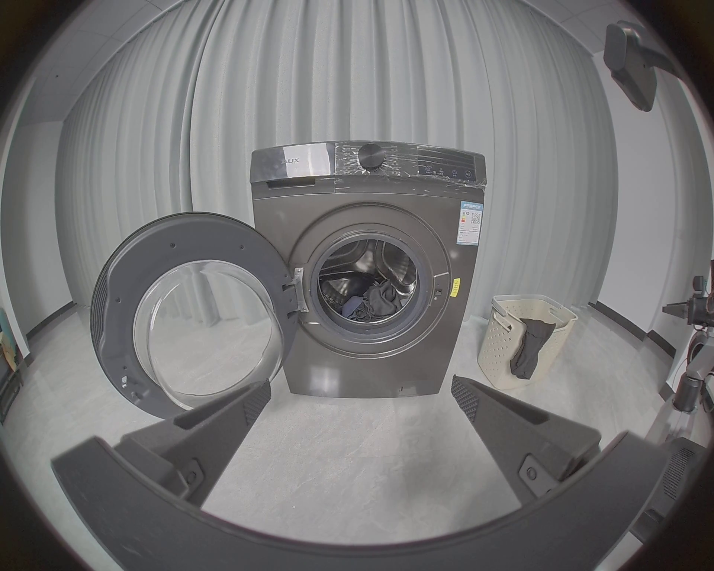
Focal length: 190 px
Question: Estimate how far from the lens the drum at pixel <369, 298> is. (in mm) Use a full sentence.
Answer: Measured from the camera, the drum at pixel <369, 298> is 683 millimeters away.

Question: At what distance from the camera does the spot at <333, 419> appear? (in mm) Use a full sentence.
Answer: The camera sees the spot at <333, 419> at a depth of 599 millimeters.

Question: what depth is the spot at <374, 456> at
(in mm) Use a full sentence.
Answer: In camera coordinates, the spot at <374, 456> has a depth of 476 millimeters.

Question: Could you work out the distance between the drum at pixel <369, 298> and the spot at <398, 388>? (in mm) Use a full sentence.
Answer: Measured point to point, the drum at pixel <369, 298> and the spot at <398, 388> are 351 millimeters apart.

Question: What's the range from the camera to the spot at <387, 362>? (in mm) Use a full sentence.
Answer: The distance from the camera to the spot at <387, 362> is 599 millimeters.

Question: What's the z-distance of the spot at <469, 275> from the camera? (in mm) Use a full sentence.
Answer: Judging by eye, the spot at <469, 275> is 487 millimeters from the camera.

